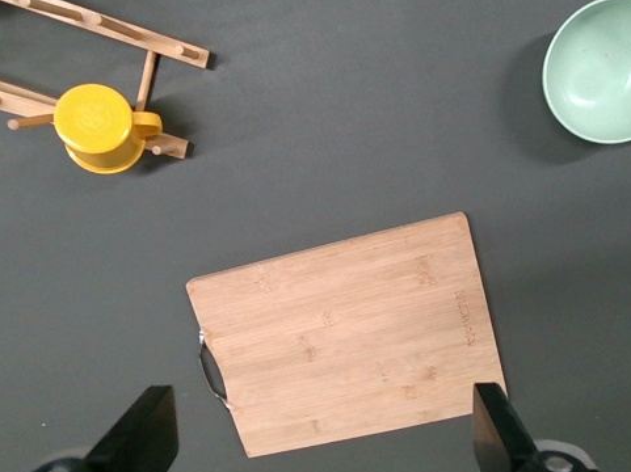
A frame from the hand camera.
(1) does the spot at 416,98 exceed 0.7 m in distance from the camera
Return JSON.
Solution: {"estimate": false}
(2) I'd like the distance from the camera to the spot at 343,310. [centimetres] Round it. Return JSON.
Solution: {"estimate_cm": 59}
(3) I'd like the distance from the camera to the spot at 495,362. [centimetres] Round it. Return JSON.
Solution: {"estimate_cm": 57}
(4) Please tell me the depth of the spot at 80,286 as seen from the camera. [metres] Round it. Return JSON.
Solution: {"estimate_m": 0.64}
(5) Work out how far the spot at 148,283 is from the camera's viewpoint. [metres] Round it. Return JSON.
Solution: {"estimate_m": 0.63}
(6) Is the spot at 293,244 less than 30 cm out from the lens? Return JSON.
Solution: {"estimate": false}
